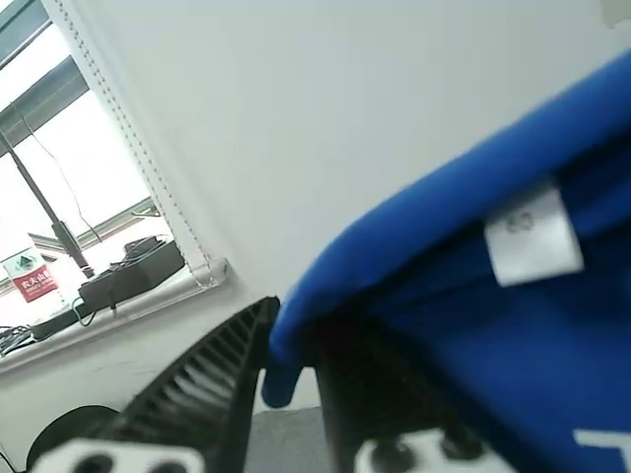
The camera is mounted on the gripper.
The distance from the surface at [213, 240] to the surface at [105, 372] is 12.9 inches.
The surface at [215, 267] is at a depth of 21.9 inches.
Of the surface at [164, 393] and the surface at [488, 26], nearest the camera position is the surface at [164, 393].
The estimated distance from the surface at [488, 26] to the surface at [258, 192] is 11.0 inches.
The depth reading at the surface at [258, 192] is 20.2 inches.
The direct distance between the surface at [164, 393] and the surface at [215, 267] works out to 18.6 inches.
